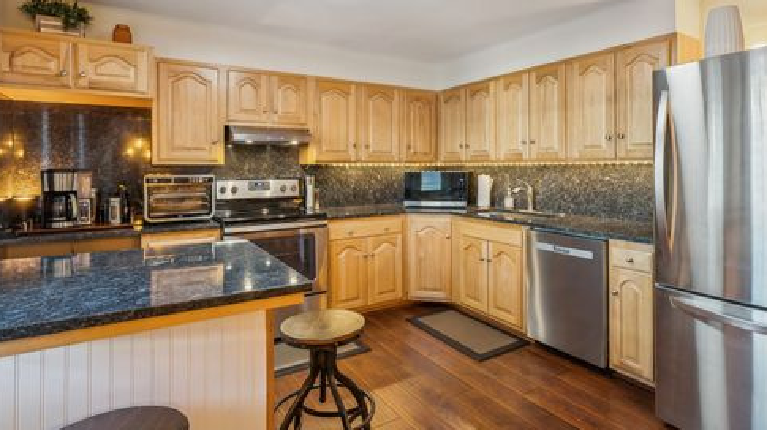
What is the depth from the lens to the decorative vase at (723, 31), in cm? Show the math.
Opposite edges: (723, 5), (723, 55)
Real span parallel to the image plane ≈ 25.1 cm
Span in pixels = 55 - 5 = 50 px
Focal length ≈ 430 px
Distance from the camera = focal length × real span / span in pixels = 430 × 25.1 / 50 = 215.9 cm
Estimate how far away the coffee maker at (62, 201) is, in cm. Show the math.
Opposite edges: (59, 168), (60, 226)
Real span parallel to the image plane ≈ 38.9 cm
Span in pixels = √((60 - 59)² + (226 - 168)²) = 58 px
Distance from the camera = focal length × real span / span in pixels = 430 × 38.9 / 58 = 288.4 cm
